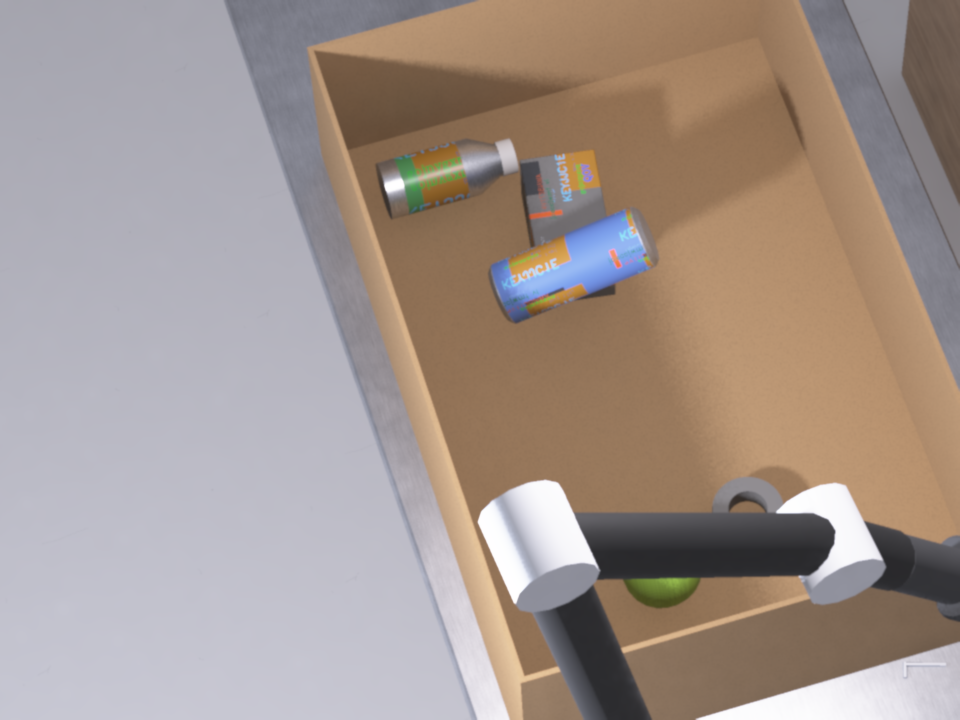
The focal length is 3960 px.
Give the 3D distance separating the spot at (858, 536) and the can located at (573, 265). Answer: 0.64 m
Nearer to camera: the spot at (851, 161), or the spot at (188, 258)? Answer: the spot at (851, 161)
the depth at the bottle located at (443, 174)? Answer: 3.35 m
